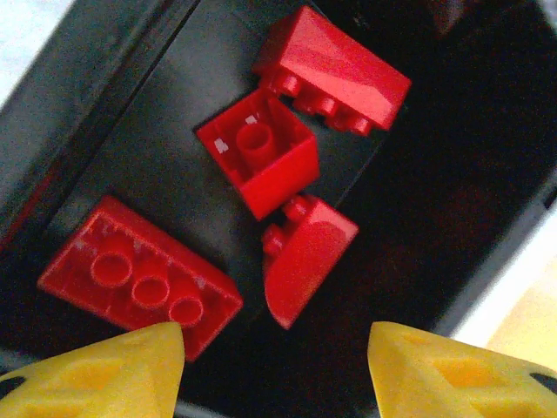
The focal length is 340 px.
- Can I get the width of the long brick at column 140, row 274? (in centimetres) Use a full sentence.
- The width across the long brick at column 140, row 274 works out to 3.7 cm.
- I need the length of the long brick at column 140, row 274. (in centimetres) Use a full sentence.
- The physical length of the long brick at column 140, row 274 comes to roughly 6.5 cm.
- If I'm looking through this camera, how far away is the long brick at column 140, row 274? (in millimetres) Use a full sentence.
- The long brick at column 140, row 274 lies at roughly 121 mm from the camera.
